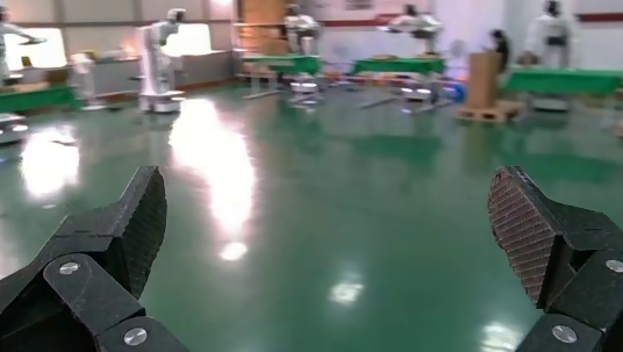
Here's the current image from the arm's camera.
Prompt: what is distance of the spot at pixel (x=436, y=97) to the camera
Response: 7.19 m

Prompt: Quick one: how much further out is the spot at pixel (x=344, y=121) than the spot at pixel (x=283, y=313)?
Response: 3.80 m

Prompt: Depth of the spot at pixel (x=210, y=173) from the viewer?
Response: 4.23 m

